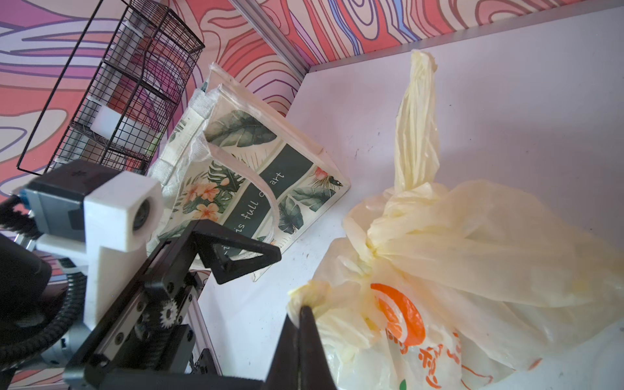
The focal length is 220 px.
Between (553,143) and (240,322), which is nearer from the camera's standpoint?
(553,143)

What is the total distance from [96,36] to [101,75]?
0.074m

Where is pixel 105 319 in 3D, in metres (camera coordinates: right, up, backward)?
(-0.118, -0.072, -0.133)

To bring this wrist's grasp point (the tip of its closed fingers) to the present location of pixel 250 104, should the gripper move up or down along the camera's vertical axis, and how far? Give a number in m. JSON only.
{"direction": "up", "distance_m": 0.156}

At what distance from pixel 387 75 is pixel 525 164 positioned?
0.279 meters

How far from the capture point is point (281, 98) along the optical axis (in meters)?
0.700

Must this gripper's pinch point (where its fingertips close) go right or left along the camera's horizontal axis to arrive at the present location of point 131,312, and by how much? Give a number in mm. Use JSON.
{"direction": "left", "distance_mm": 109}

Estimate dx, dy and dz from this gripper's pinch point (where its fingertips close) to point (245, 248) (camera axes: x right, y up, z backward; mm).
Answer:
(-48, 5, -104)

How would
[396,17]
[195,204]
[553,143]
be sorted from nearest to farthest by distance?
[553,143], [195,204], [396,17]

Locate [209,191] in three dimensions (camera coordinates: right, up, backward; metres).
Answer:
(-0.137, 0.005, -0.334)

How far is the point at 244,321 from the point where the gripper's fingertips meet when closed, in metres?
0.436

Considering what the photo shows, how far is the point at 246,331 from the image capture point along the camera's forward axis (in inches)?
17.63

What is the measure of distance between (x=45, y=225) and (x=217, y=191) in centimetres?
23.9

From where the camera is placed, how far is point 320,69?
63.4 centimetres

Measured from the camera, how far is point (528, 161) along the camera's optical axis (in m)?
0.240

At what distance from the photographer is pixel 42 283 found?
149 millimetres

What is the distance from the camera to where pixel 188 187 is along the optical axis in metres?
0.292

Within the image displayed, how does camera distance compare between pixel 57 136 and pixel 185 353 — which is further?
pixel 57 136

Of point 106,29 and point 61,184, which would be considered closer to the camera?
point 61,184

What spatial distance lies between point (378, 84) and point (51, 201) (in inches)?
19.08

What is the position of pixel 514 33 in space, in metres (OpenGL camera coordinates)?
(0.294, 0.206, -0.298)

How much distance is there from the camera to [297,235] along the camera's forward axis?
44.3 cm

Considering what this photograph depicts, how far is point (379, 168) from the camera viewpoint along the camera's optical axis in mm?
368

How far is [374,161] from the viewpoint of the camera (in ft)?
1.242

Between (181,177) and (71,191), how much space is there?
7.14 inches

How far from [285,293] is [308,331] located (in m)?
0.362

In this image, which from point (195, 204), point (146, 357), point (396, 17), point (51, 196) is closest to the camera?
point (51, 196)
